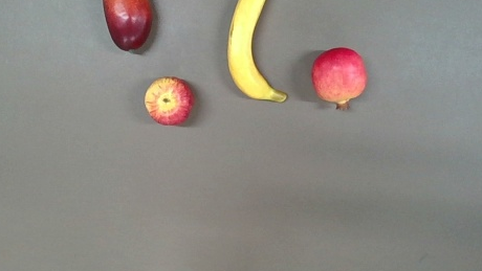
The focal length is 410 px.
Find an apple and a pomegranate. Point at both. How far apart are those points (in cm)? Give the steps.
Apple: at (170, 98), depth ~ 57.8 cm
Pomegranate: at (337, 72), depth ~ 55.4 cm
Difference in the image plane ~ 23.4 cm
Depth difference = 57.8 - 55.4 = 2.4 cm
Straight-line distance = sqrt(difference in the image plane**2 + depth difference**2) = sqrt(23.4**2 + 2.4**2) = 23.5 cm
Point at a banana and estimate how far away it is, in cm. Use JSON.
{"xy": [246, 75], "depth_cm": 59.4}
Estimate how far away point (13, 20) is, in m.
0.635
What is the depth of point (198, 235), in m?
0.685
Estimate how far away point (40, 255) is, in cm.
70.9
